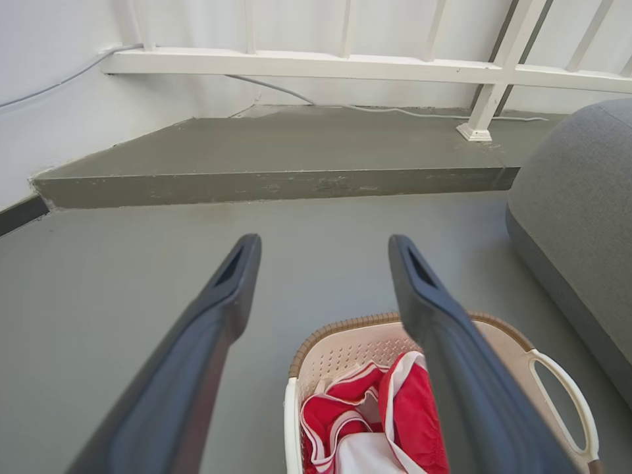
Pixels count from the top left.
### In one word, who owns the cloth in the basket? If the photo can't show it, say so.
Unknown

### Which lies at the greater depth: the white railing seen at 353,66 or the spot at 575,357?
white railing seen at 353,66

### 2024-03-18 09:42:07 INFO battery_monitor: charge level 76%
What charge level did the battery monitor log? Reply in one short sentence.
The battery monitor logged a charge level of 76%.

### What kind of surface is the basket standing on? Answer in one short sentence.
It is standing on a smooth, plain grey floor.

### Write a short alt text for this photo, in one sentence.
Two dark gripper fingers reach toward a basket holding red and white fabric.

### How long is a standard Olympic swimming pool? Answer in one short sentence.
A standard Olympic swimming pool is 50 metres long.

